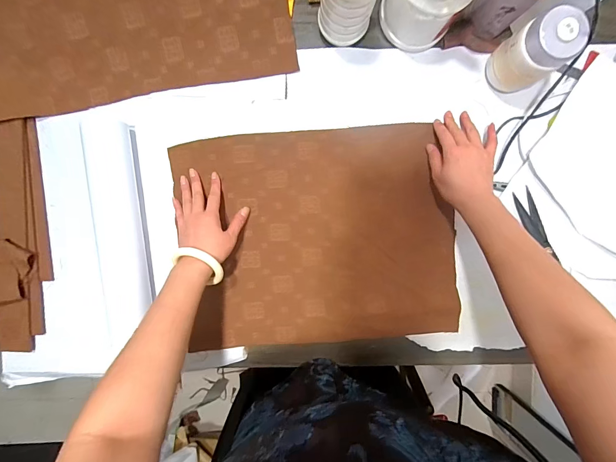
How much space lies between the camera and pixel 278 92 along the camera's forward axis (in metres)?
0.539

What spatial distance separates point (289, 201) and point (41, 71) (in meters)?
0.454

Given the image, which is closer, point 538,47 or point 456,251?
point 538,47

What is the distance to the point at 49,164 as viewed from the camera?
0.541 meters

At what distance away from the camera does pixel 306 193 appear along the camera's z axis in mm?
548

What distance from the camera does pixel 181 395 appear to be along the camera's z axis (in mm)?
1332

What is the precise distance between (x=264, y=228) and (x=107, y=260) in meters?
0.249

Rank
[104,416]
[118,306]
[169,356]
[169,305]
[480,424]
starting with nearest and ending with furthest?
[104,416] < [169,356] < [169,305] < [118,306] < [480,424]

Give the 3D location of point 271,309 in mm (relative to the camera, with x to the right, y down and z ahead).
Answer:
(-65, 139, 570)

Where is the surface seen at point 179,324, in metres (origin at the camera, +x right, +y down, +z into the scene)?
(-0.156, 0.114, 0.393)

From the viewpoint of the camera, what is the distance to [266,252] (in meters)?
0.564

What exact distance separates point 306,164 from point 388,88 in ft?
0.612

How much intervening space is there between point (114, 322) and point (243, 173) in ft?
1.031

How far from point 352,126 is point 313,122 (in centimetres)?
6.7

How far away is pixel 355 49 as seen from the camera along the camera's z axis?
1.724 feet

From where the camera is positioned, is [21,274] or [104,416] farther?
[21,274]

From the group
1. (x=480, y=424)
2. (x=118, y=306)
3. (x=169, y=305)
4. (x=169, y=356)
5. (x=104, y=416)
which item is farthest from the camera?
(x=480, y=424)

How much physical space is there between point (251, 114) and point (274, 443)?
0.470m

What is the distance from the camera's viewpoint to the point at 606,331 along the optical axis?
1.001ft

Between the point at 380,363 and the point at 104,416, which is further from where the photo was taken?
the point at 380,363

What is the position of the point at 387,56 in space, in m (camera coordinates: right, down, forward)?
(0.132, -0.289, 0.534)

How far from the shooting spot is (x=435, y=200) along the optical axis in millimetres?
553

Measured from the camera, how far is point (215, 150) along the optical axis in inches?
21.69
